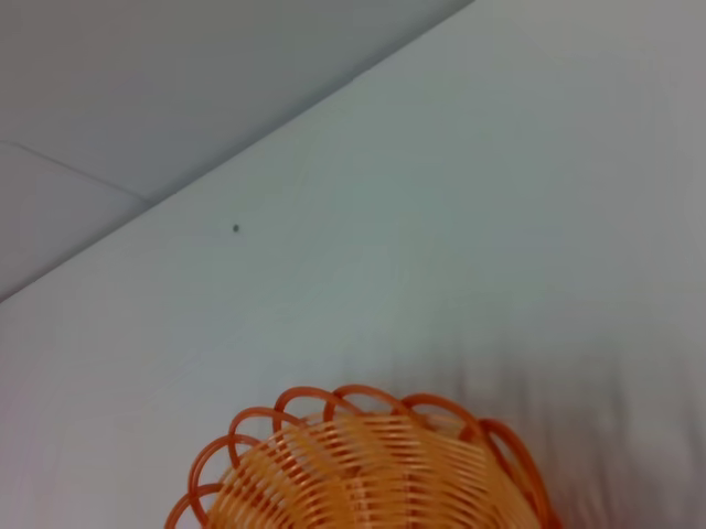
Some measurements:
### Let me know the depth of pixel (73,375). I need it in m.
0.531

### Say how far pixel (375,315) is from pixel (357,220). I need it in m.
0.058

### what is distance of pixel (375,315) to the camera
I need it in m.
0.317

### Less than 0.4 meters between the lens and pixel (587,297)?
yes

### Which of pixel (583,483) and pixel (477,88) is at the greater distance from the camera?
pixel (477,88)

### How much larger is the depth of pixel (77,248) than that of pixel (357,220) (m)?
0.254

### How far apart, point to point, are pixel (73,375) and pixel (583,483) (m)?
0.430

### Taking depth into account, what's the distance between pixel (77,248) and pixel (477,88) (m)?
0.424

